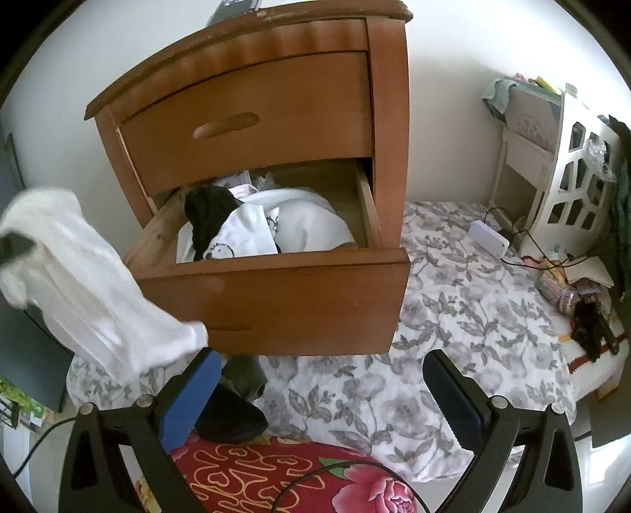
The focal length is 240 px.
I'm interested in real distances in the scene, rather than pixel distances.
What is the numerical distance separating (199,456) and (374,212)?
336 millimetres

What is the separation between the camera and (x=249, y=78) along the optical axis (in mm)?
210

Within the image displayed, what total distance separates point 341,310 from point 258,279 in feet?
0.240

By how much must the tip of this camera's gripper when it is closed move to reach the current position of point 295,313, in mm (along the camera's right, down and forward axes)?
(-21, -5, 80)

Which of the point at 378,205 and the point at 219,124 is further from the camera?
the point at 378,205

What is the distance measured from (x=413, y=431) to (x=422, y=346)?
0.489ft

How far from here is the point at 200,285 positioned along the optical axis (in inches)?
7.39

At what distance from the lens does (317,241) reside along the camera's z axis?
290 millimetres

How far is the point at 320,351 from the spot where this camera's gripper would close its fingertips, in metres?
0.140

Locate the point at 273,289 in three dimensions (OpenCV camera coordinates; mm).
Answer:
(-35, 9, 187)

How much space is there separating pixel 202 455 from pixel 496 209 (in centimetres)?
91.3

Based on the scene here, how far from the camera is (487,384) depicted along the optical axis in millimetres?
311

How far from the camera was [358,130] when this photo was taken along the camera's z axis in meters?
0.263

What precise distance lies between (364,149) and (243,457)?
0.394 m

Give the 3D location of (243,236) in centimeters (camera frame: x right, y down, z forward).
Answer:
(-9.1, -5.0, 28.0)

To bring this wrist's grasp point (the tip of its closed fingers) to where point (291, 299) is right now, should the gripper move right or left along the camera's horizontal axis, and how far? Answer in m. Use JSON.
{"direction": "left", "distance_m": 0.023}

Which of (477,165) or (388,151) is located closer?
(388,151)

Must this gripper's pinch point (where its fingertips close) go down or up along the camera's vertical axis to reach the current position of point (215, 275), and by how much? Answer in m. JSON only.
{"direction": "up", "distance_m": 0.038}

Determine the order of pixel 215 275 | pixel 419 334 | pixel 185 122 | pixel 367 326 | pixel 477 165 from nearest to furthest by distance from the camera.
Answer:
pixel 215 275 → pixel 367 326 → pixel 185 122 → pixel 419 334 → pixel 477 165

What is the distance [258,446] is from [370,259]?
241 millimetres

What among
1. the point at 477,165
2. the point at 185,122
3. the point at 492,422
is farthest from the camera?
the point at 477,165

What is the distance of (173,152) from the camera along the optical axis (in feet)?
0.915

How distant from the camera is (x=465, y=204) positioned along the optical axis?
65.4 cm

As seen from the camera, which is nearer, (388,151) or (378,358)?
(388,151)

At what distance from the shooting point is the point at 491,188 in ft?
2.053

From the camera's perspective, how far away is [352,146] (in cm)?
28.2

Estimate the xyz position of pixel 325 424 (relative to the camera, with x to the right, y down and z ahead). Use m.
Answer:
(0.009, 0.220, 0.320)
